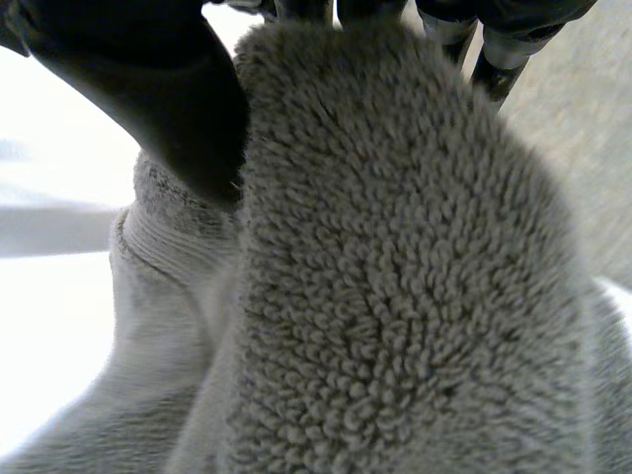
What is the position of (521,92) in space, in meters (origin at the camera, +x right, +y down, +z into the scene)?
(0.354, -0.239, 0.653)

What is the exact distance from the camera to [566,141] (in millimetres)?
607

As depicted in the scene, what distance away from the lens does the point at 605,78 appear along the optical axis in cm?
56.1

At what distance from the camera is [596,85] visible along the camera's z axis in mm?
570

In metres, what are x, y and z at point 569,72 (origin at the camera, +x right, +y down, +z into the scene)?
(0.397, -0.250, 0.596)

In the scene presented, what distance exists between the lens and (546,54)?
0.618m

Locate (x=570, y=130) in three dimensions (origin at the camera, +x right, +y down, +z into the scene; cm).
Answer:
(40.2, -16.1, 60.1)

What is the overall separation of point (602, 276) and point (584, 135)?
0.215 meters

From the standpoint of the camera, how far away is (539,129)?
24.99 inches

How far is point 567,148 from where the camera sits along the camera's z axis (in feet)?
1.989

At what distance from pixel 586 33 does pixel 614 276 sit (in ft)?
1.201

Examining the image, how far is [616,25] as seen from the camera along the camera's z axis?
0.547 m

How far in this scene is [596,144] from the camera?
576 mm

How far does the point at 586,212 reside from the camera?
594 millimetres
